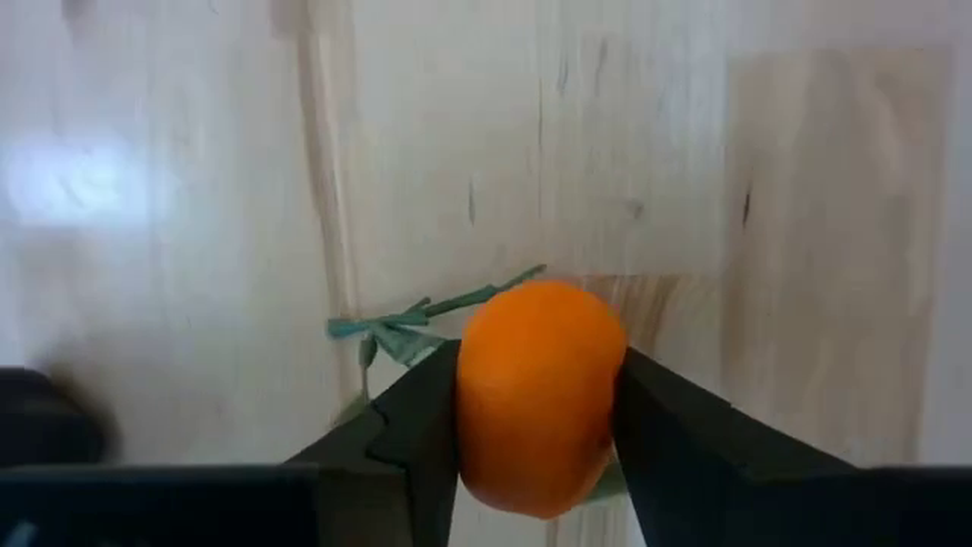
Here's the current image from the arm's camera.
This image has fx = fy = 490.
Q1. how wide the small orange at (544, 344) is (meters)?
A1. 0.027 meters

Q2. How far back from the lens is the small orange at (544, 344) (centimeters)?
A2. 8.4 centimeters

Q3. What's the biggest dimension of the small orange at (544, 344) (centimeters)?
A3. 4.1 centimeters

